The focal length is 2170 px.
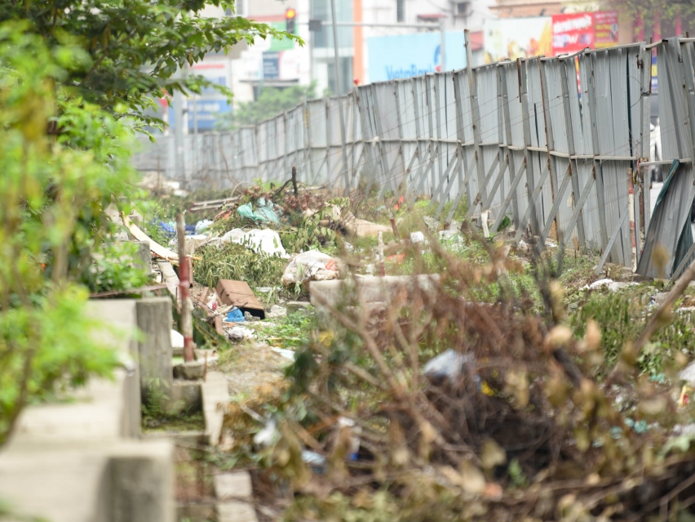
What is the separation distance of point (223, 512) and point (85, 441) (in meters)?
2.06

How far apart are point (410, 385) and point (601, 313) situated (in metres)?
5.40

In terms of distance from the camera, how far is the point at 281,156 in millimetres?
65762

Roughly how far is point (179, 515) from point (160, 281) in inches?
538

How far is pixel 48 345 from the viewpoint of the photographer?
8.50m

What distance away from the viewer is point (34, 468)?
7454mm

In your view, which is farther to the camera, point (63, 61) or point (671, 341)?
point (671, 341)

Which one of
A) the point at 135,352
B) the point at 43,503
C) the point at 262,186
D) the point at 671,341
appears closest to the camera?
the point at 43,503

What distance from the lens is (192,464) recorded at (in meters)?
11.5

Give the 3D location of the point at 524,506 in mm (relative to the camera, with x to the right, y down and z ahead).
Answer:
(722, 999, 8857)

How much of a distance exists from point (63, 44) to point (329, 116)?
118 ft

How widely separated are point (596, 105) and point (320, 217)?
8.21 metres

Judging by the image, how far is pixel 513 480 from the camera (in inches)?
388

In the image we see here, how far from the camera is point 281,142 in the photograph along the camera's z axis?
66.8m

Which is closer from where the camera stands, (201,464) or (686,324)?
(201,464)

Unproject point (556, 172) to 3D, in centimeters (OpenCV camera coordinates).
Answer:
(280, -118, 2907)

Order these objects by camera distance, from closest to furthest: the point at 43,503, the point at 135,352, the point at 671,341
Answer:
the point at 43,503 < the point at 135,352 < the point at 671,341

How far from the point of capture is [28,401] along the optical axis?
9.02 meters

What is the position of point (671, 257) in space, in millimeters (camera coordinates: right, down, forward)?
(3300, -33, 22133)

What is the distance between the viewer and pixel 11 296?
41.7ft

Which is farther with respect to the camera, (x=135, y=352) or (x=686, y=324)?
(x=686, y=324)

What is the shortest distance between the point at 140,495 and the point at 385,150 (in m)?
38.2

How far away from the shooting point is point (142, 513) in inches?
305
